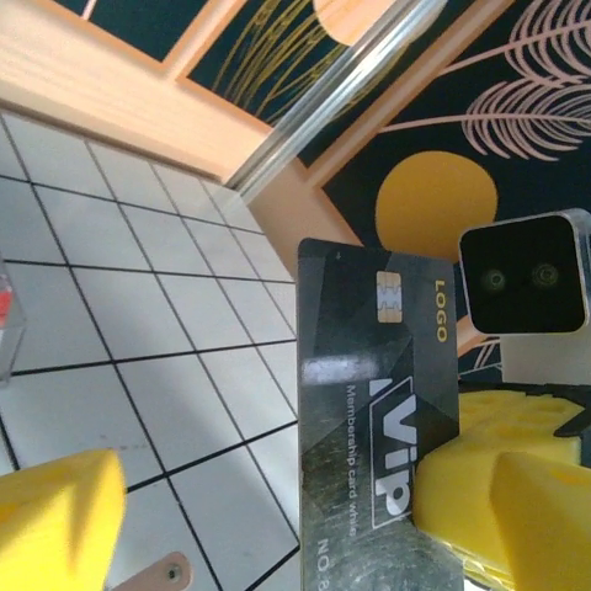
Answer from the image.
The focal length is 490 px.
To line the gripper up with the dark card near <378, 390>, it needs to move 1.5 centimeters to the right.
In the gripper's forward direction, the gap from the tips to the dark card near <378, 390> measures 1.3 centimeters.
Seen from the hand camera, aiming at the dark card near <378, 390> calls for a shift up.
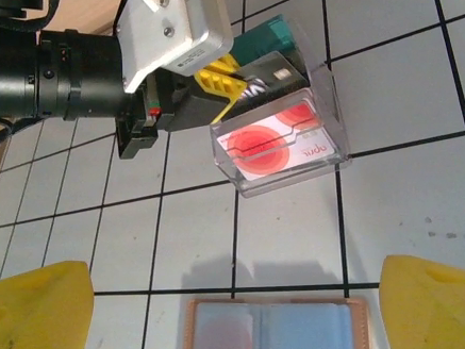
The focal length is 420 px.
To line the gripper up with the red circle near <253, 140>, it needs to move 2.2 centimeters to the right.
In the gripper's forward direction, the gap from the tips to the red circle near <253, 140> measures 24.3 centimeters.
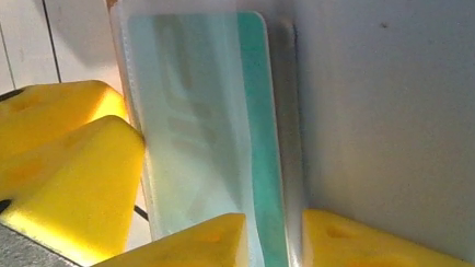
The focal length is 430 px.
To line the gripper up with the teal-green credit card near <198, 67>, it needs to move 1.7 centimeters to the left.
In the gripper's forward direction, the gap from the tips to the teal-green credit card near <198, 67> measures 2.4 centimeters.
